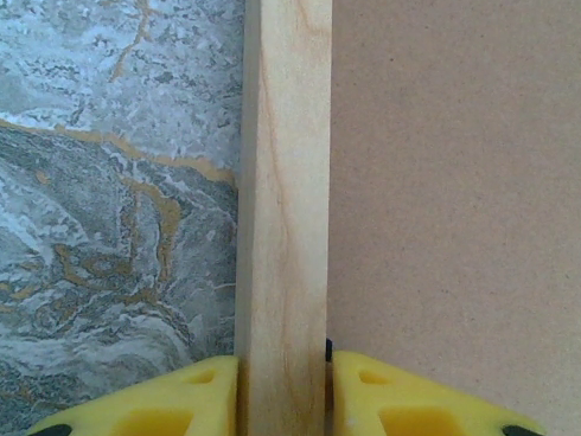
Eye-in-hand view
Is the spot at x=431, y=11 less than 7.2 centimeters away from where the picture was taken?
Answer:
no
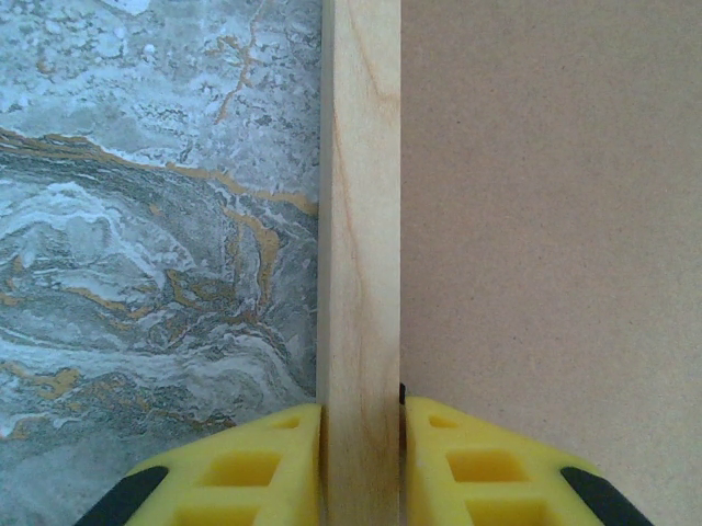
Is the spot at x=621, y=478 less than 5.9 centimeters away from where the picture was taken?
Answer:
no
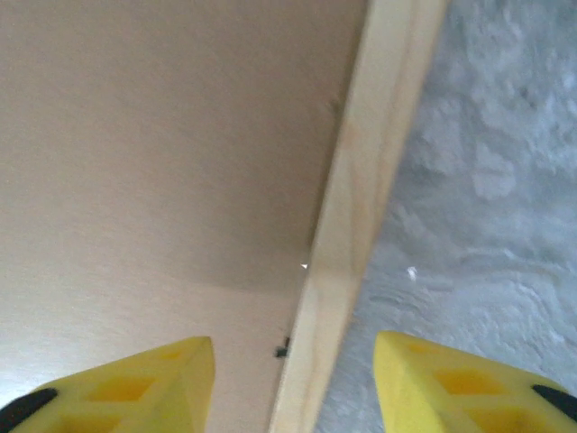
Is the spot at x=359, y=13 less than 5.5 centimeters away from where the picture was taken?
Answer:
no
